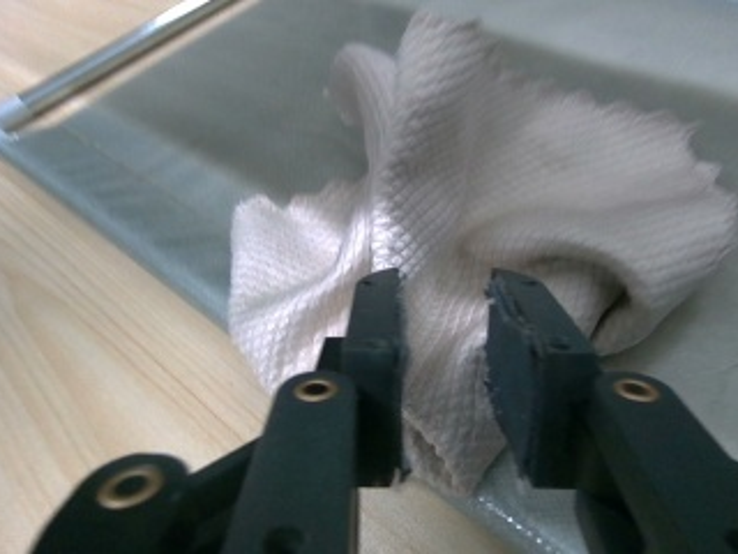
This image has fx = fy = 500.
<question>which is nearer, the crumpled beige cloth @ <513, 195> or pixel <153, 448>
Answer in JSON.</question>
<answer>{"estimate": "pixel <153, 448>"}</answer>
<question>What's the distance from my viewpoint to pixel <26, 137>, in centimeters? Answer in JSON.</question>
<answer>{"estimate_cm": 24.4}</answer>
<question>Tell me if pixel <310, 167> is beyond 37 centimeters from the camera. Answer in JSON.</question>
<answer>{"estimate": false}</answer>
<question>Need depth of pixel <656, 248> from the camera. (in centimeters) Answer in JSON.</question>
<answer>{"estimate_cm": 11.0}</answer>
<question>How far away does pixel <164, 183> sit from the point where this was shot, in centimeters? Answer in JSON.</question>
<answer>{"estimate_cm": 20.6}</answer>
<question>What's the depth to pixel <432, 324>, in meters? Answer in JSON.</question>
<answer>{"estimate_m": 0.113}</answer>
